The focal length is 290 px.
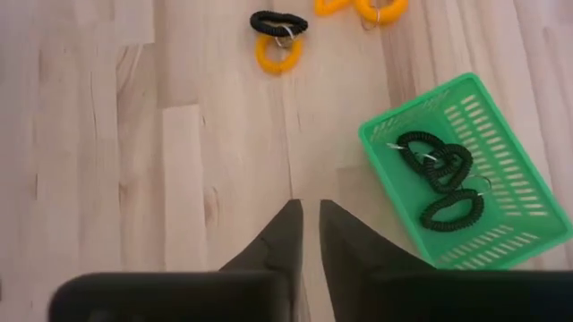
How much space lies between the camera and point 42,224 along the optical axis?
1.021 ft

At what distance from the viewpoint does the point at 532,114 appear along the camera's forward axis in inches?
11.61

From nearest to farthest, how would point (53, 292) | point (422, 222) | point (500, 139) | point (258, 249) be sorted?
1. point (258, 249)
2. point (500, 139)
3. point (422, 222)
4. point (53, 292)

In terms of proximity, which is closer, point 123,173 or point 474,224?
point 474,224

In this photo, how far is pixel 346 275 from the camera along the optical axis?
76 mm

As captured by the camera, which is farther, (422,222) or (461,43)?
(461,43)

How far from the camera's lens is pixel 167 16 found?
0.330 m

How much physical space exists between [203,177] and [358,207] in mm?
164

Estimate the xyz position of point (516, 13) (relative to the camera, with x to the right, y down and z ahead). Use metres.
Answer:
(0.250, -0.160, 0.308)

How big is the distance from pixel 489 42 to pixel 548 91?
0.078m

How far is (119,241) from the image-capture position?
0.304 m

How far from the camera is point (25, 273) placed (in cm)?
30.6

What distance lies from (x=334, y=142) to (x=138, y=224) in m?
0.224

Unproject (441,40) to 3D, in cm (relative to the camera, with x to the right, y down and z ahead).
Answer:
(17.1, -13.2, 30.9)

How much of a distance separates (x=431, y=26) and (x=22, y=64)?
466 millimetres

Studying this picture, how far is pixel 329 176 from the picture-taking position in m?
0.299

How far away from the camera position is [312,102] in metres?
0.309
